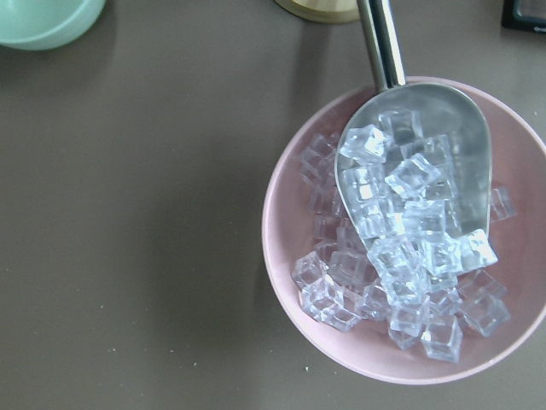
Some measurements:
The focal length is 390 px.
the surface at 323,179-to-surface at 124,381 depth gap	0.054m
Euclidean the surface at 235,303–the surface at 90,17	0.277m
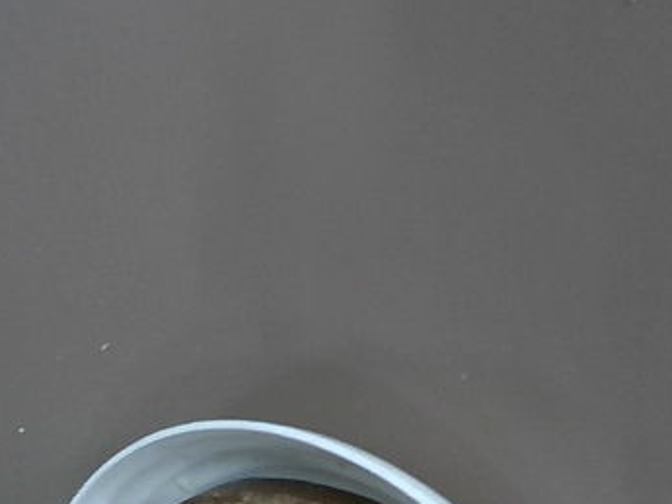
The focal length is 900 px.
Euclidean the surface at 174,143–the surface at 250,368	0.074m
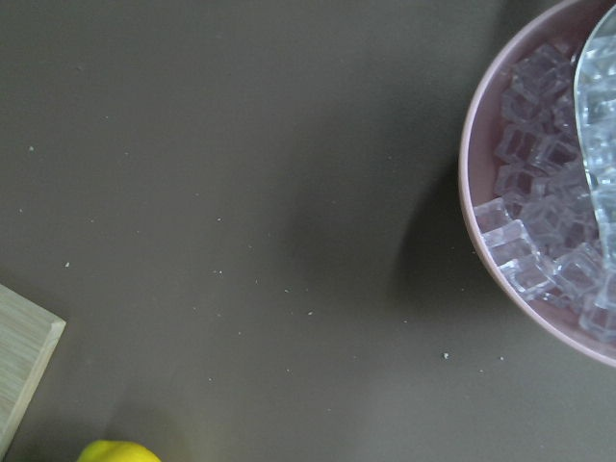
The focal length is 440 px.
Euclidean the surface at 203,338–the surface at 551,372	0.245m
